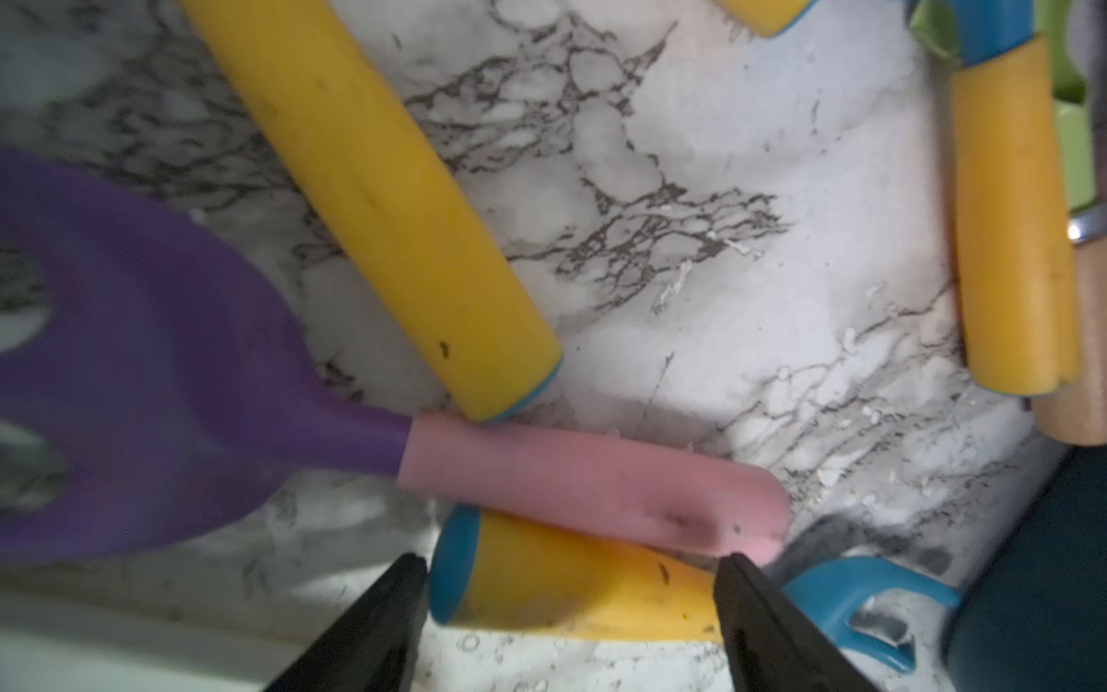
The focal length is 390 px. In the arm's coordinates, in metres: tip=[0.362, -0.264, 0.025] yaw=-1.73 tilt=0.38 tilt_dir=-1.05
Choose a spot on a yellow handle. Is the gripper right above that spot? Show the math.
Yellow handle: pixel (382, 166)
Spot straight below the gripper: (565, 571)
Error right in the image: about -0.032 m
Error up in the image: about 0.084 m
Image right, in the arm's axes = (cos(yaw), sin(yaw)) = (cos(-1.73), sin(-1.73)) = (-0.159, -0.987)
Image up, in the arm's axes = (-sin(yaw), cos(yaw)) = (0.987, -0.159)
Move = error right * image right + error up * image up = -0.032 * (-0.159, -0.987) + 0.084 * (0.987, -0.159) = (0.088, 0.018) m
New position = tip + move = (0.362, -0.264) + (0.088, 0.018) = (0.450, -0.246) m
Length of the move = sqrt(0.088^2 + 0.018^2) = 0.090 m
Lined up (within 0.02 m)? 0.090 >= 0.02, so no
